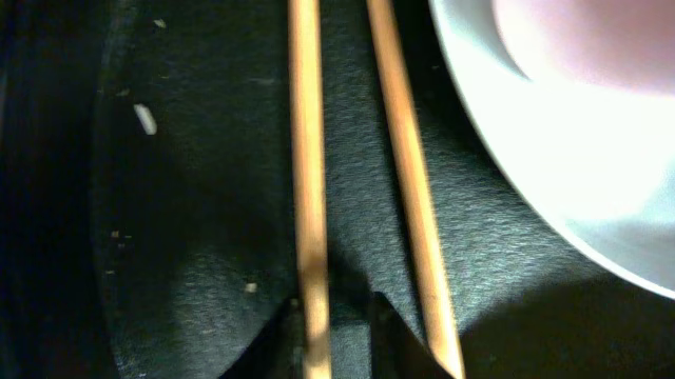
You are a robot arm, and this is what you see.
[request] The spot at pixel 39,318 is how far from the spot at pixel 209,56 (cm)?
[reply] around 8.4 cm
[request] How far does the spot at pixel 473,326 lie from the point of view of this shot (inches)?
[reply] around 4.1 in
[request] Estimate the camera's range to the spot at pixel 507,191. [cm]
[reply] around 9.8 cm
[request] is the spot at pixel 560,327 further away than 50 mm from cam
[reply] yep
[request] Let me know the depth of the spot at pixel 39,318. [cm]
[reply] around 9.2 cm
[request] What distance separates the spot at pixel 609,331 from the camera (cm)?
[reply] around 10.6 cm
